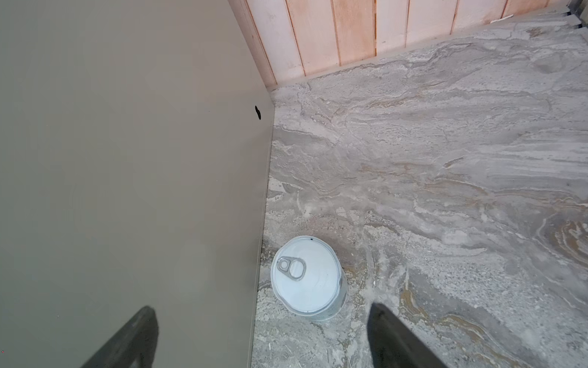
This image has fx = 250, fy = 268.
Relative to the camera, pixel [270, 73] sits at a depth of 53 cm.
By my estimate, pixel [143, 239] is 16 cm from the camera.
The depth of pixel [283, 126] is 46 cm.
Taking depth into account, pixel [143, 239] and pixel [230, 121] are 18 cm apart.
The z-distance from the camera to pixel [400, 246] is 32 cm.
